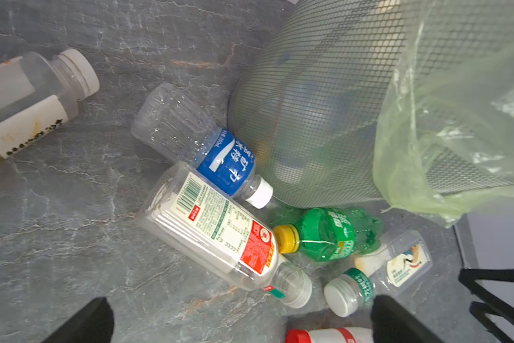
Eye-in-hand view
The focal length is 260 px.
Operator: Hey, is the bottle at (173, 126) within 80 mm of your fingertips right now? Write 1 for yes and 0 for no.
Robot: 0
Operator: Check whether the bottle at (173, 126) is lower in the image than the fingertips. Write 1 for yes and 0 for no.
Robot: 0
